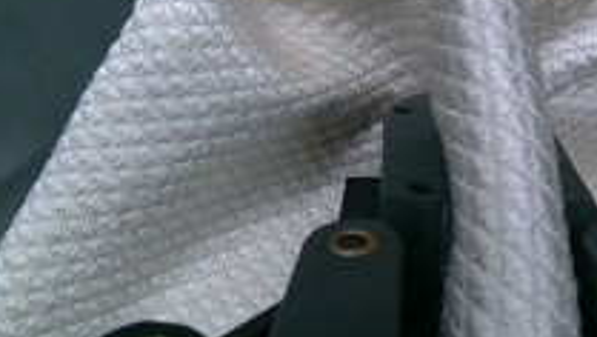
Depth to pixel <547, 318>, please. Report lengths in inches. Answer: Roughly 2.7 in.
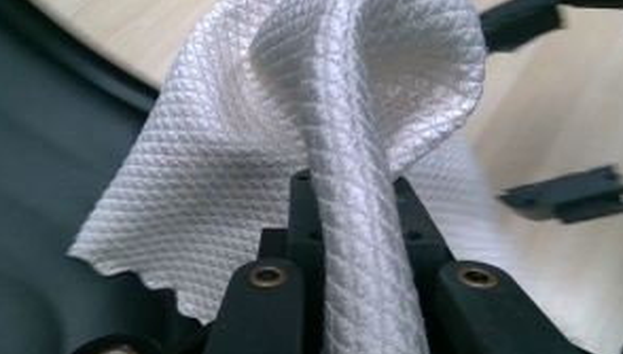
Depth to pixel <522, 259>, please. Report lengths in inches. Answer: Roughly 10.6 in.
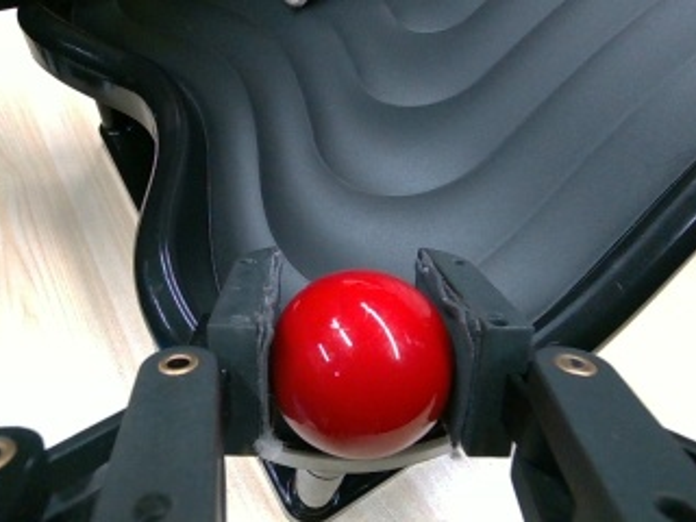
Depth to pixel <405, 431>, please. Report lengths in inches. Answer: Roughly 3.1 in.
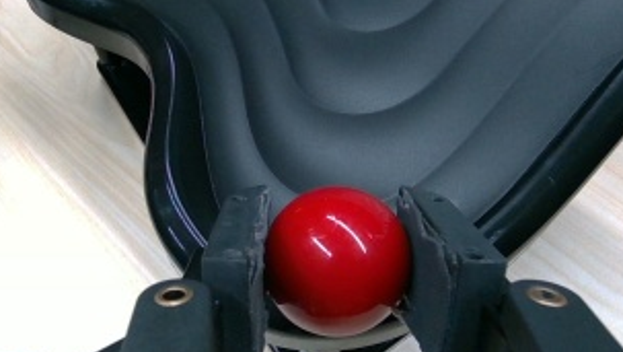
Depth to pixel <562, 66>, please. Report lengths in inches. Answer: Roughly 5.7 in.
